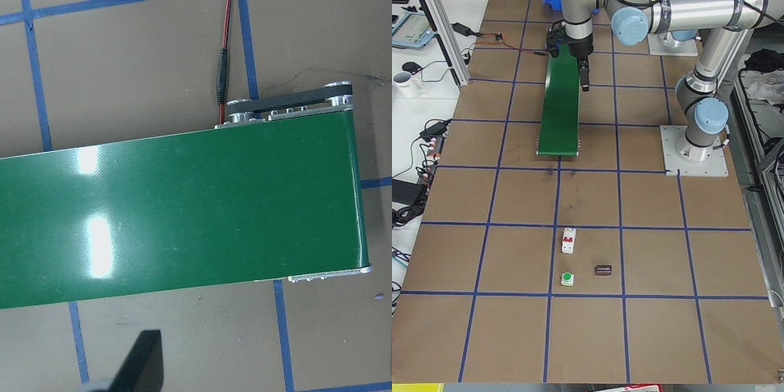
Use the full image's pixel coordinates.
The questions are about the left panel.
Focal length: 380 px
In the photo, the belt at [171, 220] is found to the left of the gripper.
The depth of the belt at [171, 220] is 37 centimeters.
